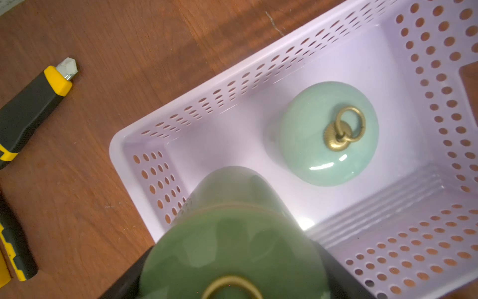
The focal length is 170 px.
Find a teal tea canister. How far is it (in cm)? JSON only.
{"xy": [329, 123], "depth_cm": 13.1}
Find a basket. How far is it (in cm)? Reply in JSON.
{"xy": [394, 222], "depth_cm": 22.4}
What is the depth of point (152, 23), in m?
0.215
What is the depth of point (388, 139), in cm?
22.4
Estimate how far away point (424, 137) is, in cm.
22.4
